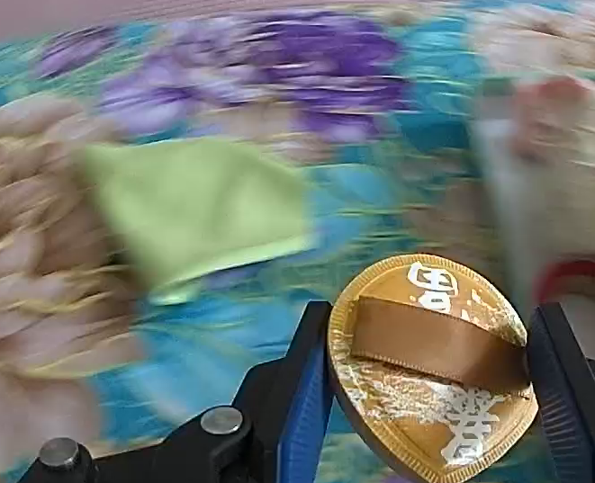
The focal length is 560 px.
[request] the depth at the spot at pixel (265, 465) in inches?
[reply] 3 inches.
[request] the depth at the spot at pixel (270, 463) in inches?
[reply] 3 inches.
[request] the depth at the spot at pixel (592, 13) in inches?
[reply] 14 inches.
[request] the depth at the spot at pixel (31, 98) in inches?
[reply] 14 inches.
